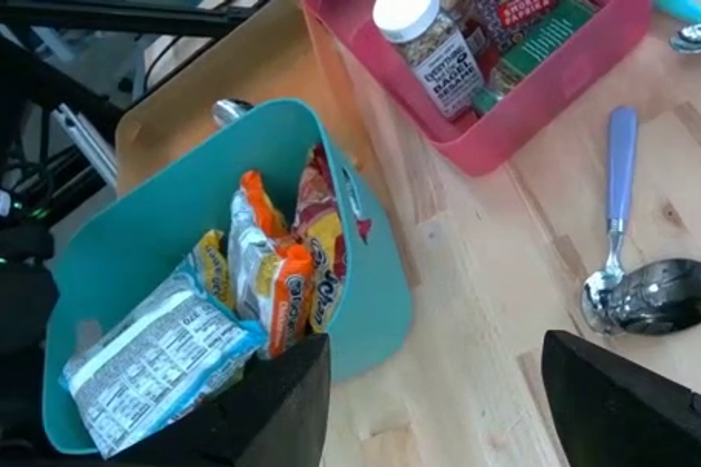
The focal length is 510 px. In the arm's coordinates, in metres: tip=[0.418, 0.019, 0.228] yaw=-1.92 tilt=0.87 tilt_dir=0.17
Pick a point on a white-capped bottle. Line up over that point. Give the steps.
White-capped bottle: at (425, 45)
Going straight down, the gripper lands at: (618, 428)
Offset right in the picture ~ -0.072 m
Offset up in the picture ~ 0.245 m
Picture right, in the arm's axes = (cos(yaw), sin(yaw)) = (cos(-1.92), sin(-1.92)) = (-0.342, -0.940)
Picture up, in the arm's axes = (-sin(yaw), cos(yaw)) = (0.940, -0.342)
Move = offset right * picture right + offset up * picture up = -0.072 * (-0.342, -0.940) + 0.245 * (0.940, -0.342) = (0.255, -0.016) m
Goal = tip + move = (0.418, 0.019) + (0.255, -0.016) = (0.673, 0.003) m
Distance to move = sqrt(0.255**2 + (-0.016)**2) = 0.256 m
Lined up before moving (within 0.02 m)? 0.256 >= 0.02, so no
